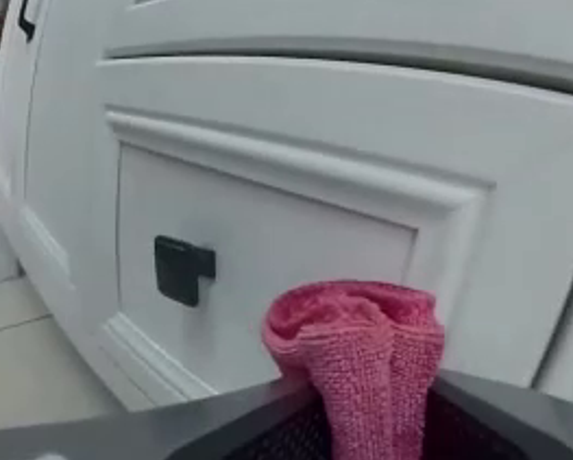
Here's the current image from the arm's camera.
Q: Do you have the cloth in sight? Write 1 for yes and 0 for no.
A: 1
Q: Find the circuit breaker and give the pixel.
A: not in view
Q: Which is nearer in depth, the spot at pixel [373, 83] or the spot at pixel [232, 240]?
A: the spot at pixel [373, 83]
